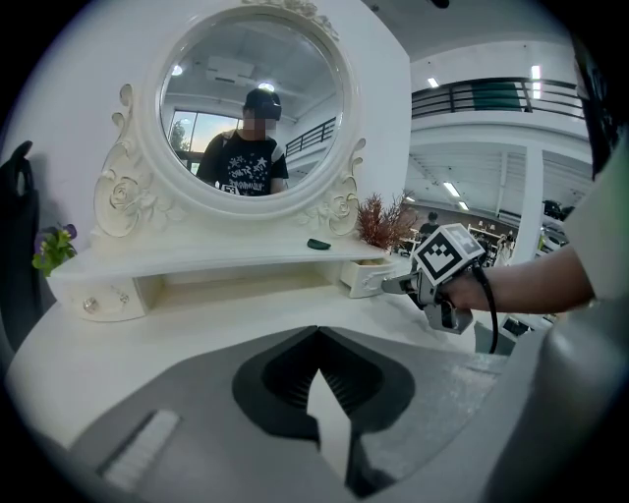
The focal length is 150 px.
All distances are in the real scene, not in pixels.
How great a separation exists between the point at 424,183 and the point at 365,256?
453.8 centimetres

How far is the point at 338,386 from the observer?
0.254ft

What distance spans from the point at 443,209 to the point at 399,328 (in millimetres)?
5418

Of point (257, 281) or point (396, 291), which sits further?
point (257, 281)

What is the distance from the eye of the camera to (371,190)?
1.557ft

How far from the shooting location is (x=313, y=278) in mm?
383

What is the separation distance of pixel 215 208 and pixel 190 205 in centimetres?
5.0

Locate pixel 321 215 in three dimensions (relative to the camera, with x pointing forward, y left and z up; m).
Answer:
(0.397, -0.015, 0.100)

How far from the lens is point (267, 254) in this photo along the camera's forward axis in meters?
0.248

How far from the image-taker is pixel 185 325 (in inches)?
6.45

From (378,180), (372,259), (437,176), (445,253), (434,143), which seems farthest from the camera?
(437,176)

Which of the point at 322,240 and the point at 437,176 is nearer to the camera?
the point at 322,240

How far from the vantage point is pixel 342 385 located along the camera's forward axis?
7.4cm

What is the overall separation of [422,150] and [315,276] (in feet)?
10.681

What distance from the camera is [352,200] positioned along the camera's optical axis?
17.03 inches

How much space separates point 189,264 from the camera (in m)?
0.172

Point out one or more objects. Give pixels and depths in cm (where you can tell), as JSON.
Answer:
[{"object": "shelf", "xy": [226, 257], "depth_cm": 21.0}, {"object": "round mirror", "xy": [251, 108]}]

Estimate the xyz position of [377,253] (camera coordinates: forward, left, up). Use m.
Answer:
(0.371, -0.161, -0.004)
